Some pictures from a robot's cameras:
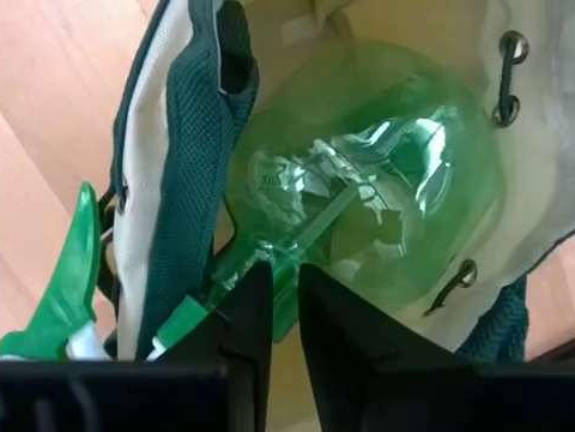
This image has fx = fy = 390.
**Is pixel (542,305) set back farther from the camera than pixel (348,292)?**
yes

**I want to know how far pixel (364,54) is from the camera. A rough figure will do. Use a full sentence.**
The estimated depth of pixel (364,54) from the camera is 0.21 metres.

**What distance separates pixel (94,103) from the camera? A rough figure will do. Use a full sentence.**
As far as I can tell, pixel (94,103) is 0.20 metres from the camera.

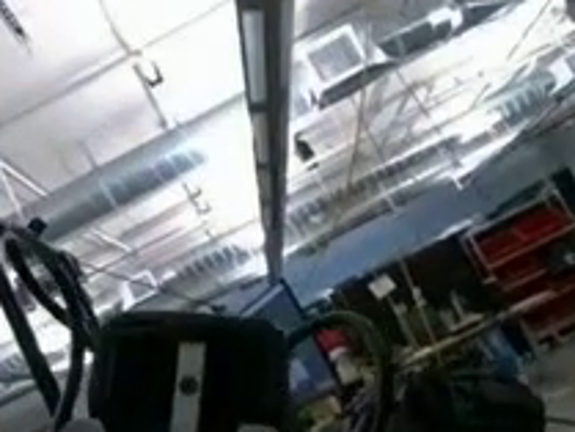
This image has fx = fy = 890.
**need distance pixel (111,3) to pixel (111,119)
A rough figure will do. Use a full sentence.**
The segment joining pixel (111,3) and pixel (111,119) has a length of 0.96 metres.

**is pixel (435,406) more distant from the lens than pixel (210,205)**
no

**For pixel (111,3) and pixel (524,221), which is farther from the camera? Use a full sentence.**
Of the two, pixel (111,3) and pixel (524,221), the farther is pixel (524,221).

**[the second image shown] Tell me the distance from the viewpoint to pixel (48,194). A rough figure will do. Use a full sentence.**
Pixel (48,194) appears at a camera distance of 4.53 metres.

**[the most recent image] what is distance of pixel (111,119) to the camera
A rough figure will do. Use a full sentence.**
As far as I can tell, pixel (111,119) is 4.18 metres from the camera.

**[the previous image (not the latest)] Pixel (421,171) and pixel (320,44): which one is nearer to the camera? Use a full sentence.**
Of pixel (421,171) and pixel (320,44), the shallower in depth is pixel (421,171).

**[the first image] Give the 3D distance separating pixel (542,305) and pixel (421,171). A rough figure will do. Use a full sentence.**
distance from pixel (542,305) to pixel (421,171) is roughly 0.21 metres

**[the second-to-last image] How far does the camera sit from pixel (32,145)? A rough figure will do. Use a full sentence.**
Relative to the camera, pixel (32,145) sits at a depth of 0.20 metres.

